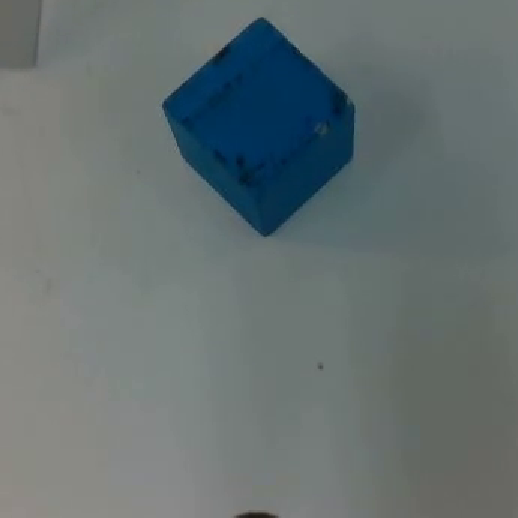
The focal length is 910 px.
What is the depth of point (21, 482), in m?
0.34
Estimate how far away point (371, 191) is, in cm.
36.8
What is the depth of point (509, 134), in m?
0.37
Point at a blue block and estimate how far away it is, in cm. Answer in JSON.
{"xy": [260, 125], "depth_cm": 32.1}
